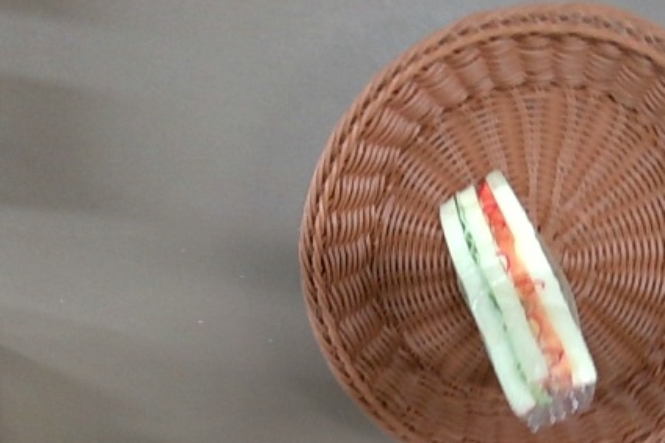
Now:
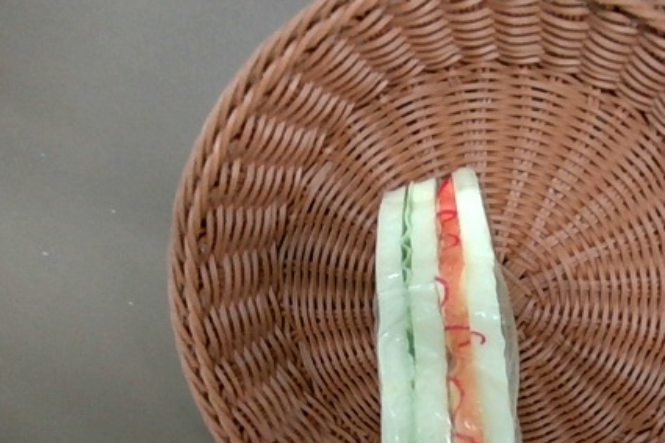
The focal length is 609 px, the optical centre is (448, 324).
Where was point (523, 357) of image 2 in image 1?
[573, 293]
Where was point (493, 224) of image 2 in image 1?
[524, 205]
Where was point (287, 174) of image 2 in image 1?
[365, 212]
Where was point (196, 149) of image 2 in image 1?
[306, 212]
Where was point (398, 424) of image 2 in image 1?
[503, 356]
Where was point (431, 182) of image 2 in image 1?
[471, 188]
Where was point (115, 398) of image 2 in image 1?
[275, 415]
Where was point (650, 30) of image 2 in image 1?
[597, 41]
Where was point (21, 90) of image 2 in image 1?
[158, 208]
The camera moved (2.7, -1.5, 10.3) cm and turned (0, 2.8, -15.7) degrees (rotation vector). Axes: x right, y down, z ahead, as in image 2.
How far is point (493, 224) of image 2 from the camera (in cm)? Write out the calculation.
In image 1: (524, 205)
Lens distortion: small
Without the rotation = (524, 205) rotated by (0, -2.8, 15.7) degrees = (523, 227)
Parallax in x = 523 − 493 = 30 px
Pixels from centre = 523 − 448 = 75 px
Depth = (focal length × move right − pixels from centre × move ahead) / parallax = (609 × 2.7 − 75 × 10.3) / 30 = (1644.3 − 772.5) / 30 = 871.8 / 30 = 29.1 cm
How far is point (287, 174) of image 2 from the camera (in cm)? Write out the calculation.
In image 1: (365, 212)
Lens distortion: small
Without the rotation = (365, 212) rotated by (0, -2.8, 15.7) degrees = (369, 189)
Parallax in x = 369 − 287 = 82 px
Pixels from centre = 369 − 448 = -79 px
Depth = (focal length × move right − pixels from centre × move ahead) / parallax = (609 × 2.7 − (-79) × 10.3) / 82 = (1644.3 − (-813.7)) / 82 = 2458 / 82 = 30.0 cm
